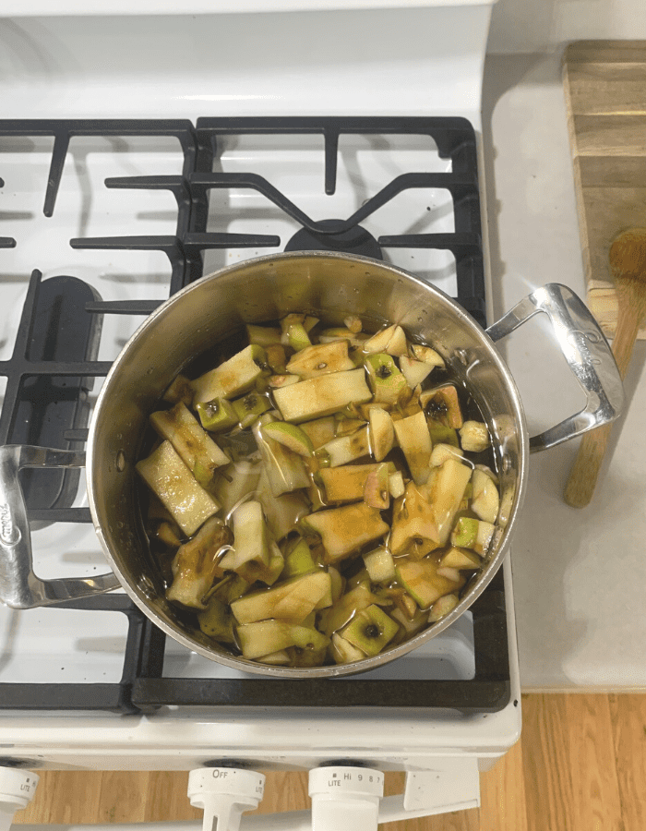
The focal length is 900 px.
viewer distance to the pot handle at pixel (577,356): 493 millimeters.
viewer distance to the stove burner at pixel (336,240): 604 millimeters.
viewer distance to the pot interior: 568 millimeters.
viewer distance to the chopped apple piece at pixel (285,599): 510 millimeters.
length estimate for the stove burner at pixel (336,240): 58 millimeters.
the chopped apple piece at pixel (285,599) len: 57 millimeters.
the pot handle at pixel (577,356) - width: 81 millimeters.
